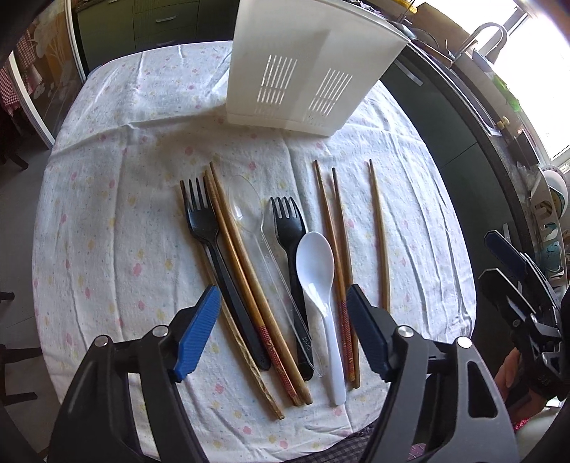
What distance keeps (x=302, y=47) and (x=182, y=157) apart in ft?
0.49

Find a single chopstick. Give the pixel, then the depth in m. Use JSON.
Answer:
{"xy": [381, 234], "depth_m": 0.222}

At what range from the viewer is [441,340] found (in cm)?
20.7

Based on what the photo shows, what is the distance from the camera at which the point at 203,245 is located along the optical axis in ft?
0.56

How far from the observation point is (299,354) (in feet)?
0.54

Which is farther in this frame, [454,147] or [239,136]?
[454,147]

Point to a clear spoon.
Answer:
(249,213)

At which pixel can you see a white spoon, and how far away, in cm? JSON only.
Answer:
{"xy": [317, 270], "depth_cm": 18.7}

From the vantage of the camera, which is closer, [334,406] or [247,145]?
[334,406]

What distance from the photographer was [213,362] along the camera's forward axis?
0.477ft

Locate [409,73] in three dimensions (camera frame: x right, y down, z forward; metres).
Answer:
(0.388, -0.489, 0.452)

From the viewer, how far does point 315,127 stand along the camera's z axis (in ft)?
0.76

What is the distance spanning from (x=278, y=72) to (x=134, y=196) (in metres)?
0.17

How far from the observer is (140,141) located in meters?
0.18

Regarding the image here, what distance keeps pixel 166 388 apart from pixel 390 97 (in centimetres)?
50.9

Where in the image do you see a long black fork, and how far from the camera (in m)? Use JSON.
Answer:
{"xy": [210, 242], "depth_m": 0.168}

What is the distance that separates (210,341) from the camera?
0.15 m

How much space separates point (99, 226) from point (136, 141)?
9.8 cm

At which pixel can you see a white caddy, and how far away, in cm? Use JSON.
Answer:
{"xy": [306, 71], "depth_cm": 15.2}

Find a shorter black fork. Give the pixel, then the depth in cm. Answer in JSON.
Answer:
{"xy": [290, 235], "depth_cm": 18.6}

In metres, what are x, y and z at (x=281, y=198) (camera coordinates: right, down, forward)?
(-0.001, -0.033, 0.206)

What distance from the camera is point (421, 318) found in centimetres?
20.8

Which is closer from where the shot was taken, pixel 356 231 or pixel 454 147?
pixel 356 231
